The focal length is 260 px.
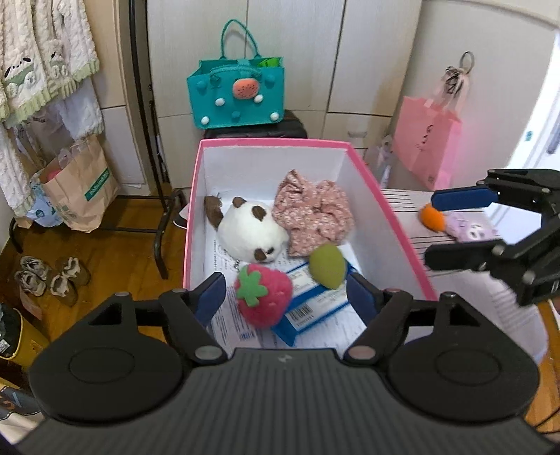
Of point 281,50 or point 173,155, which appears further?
point 173,155

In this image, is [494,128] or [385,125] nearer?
[494,128]

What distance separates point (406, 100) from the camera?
85.8 centimetres

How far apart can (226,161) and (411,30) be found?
1.038 meters

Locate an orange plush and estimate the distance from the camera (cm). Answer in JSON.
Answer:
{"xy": [432, 217], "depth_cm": 39.3}

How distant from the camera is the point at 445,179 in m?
0.767

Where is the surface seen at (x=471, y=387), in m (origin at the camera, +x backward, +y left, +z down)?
(-0.036, -0.041, 0.038)

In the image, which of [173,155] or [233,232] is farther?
[173,155]

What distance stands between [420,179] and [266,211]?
0.777 m

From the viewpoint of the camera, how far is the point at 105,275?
939 millimetres

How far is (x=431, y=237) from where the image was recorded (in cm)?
39.6

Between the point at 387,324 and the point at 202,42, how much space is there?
97.1 cm

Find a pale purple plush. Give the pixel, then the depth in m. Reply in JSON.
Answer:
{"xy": [470, 228], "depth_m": 0.373}

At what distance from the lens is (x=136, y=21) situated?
0.638 m

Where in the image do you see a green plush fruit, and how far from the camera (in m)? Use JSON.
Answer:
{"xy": [327, 265], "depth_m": 0.283}

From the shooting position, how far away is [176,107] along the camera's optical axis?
889mm

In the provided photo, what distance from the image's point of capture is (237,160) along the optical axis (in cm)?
34.0

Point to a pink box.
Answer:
[196, 209]

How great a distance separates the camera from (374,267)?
0.964 feet

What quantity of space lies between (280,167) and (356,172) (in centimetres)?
10.5

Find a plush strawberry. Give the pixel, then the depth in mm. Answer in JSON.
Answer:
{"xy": [263, 294], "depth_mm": 236}

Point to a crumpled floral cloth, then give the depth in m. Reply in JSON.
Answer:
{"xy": [311, 217], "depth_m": 0.300}

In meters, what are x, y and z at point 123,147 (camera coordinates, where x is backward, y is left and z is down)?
(-1.062, 0.771, -0.331)
